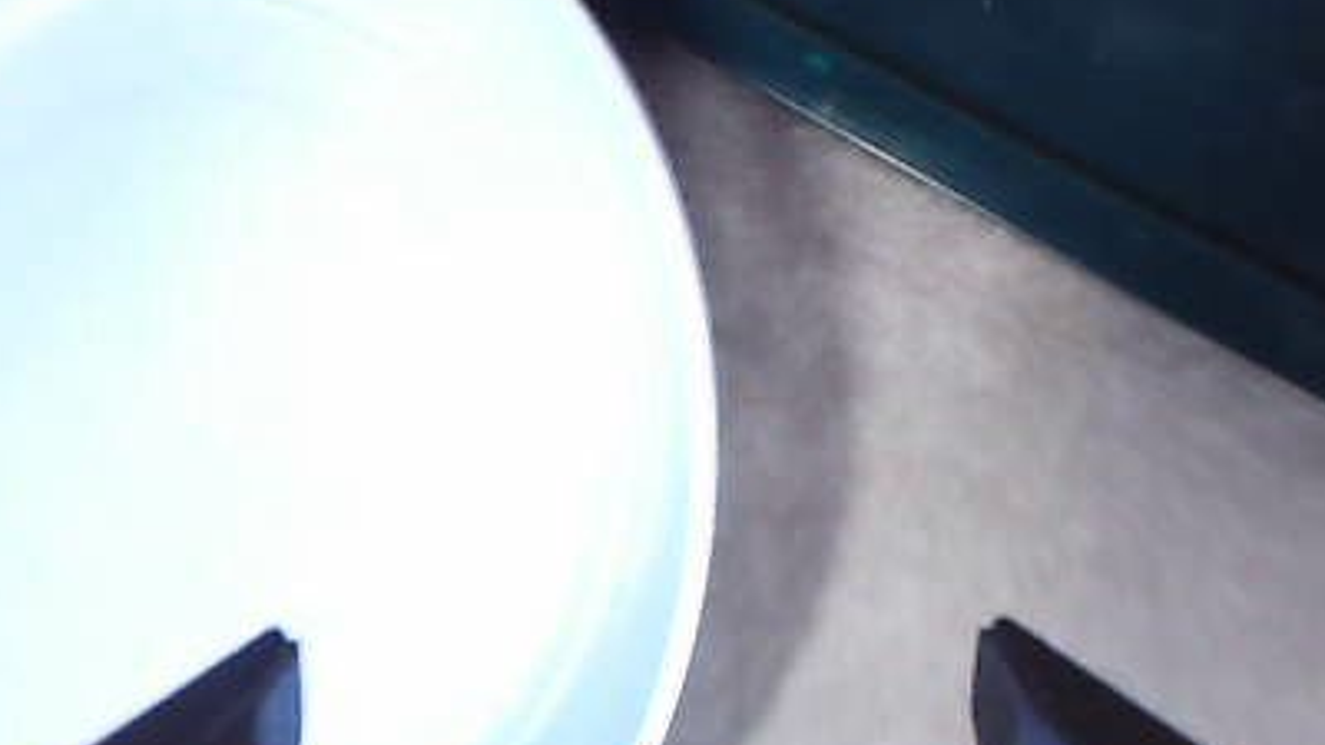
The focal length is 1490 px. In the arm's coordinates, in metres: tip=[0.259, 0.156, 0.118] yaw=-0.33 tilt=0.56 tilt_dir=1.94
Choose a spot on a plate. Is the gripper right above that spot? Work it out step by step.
Plate: pixel (150, 249)
Spot straight below the gripper: (887, 557)
Error right in the image ≈ -0.124 m
Error up in the image ≈ 0.045 m
Image right, in the arm's axes = (cos(yaw), sin(yaw)) = (cos(-0.33), sin(-0.33)) = (0.946, -0.324)
Image up, in the arm's axes = (-sin(yaw), cos(yaw)) = (0.324, 0.946)
Move = error right · image right + error up · image up = -0.124 · (0.946, -0.324) + 0.045 · (0.324, 0.946) = (-0.103, 0.083) m
Goal = tip + move = (0.259, 0.156) + (-0.103, 0.083) = (0.156, 0.239) m
Distance to move = √((-0.103)² + 0.083²) = 0.132 m
Lined up (within 0.02 m)? 0.132 ≥ 0.02, so no
